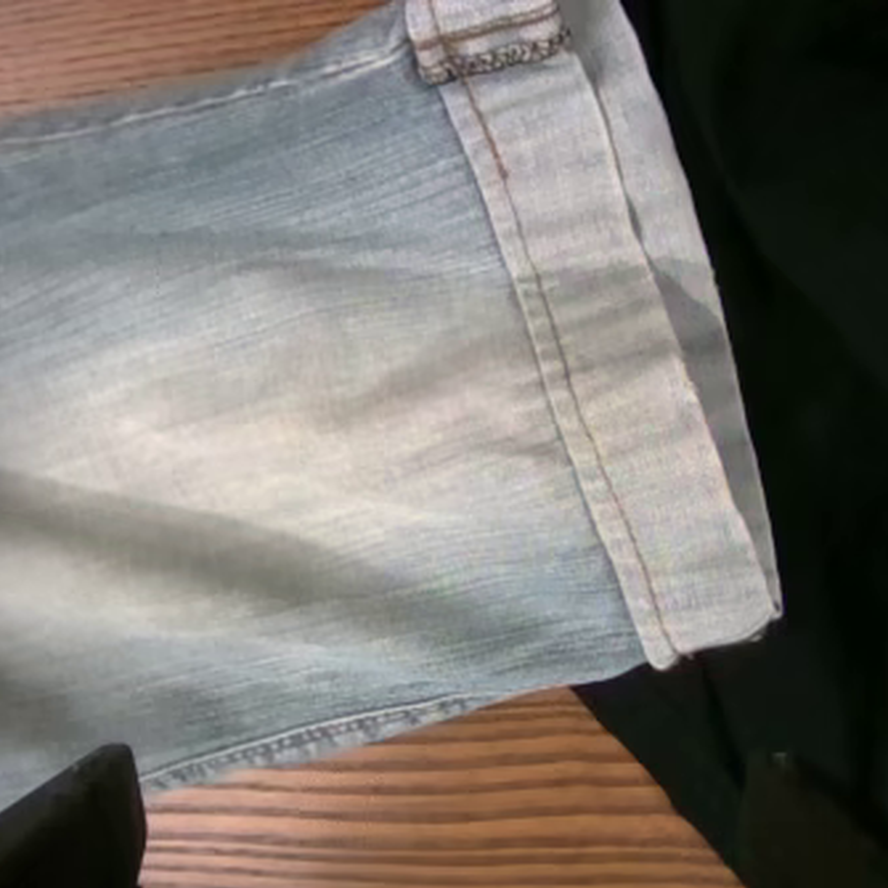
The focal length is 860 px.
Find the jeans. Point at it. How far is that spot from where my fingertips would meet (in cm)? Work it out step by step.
Where the fingertips would meet: at (459, 790), depth: about 9.5 cm
Jeans: at (184, 422), depth: about 25.1 cm
Forward = object depth - fingertip depth = 25.1 - 9.5 = 15.6 cm
Right of the fingertips: about -8.1 cm
Down from the fingertips: about -5.0 cm
Distance = sqrt(forward^2 + right^2 + down^2) = sqrt(15.6^2 + (-8.1)^2 + (-5.0)^2) = 18.3 cm
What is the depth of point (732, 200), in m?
0.21
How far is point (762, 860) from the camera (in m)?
0.09
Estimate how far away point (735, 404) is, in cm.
21.4
